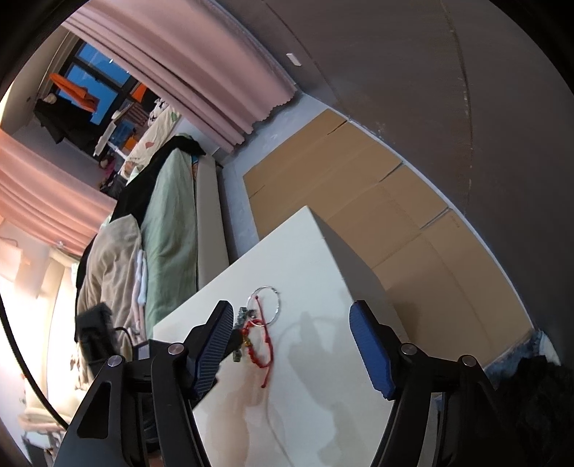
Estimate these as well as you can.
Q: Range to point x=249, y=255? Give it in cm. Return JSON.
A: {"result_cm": 31.8}
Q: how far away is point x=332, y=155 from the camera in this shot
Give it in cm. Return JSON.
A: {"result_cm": 97.3}
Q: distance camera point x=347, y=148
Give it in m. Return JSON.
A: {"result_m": 0.933}
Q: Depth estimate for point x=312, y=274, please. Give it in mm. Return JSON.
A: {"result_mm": 239}
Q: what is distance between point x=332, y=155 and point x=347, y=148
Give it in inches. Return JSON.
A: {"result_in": 3.1}
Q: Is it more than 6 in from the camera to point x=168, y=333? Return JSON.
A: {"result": true}
